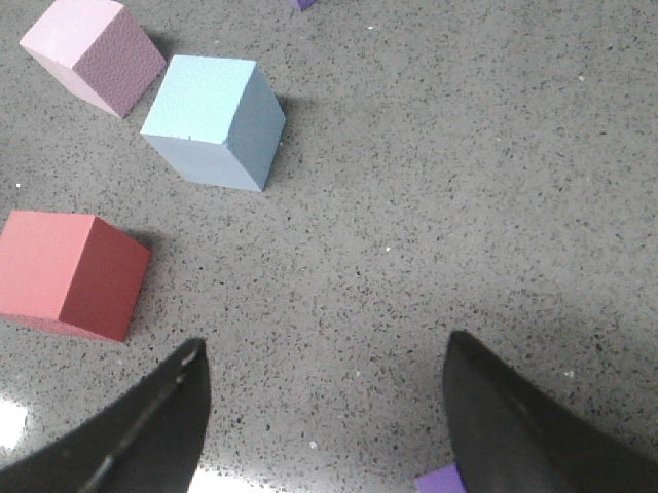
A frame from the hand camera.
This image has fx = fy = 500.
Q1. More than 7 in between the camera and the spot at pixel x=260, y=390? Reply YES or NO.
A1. YES.

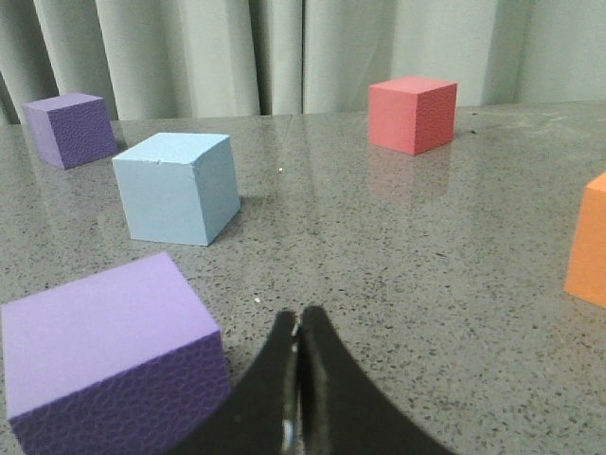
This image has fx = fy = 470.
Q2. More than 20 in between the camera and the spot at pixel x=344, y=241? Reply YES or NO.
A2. NO.

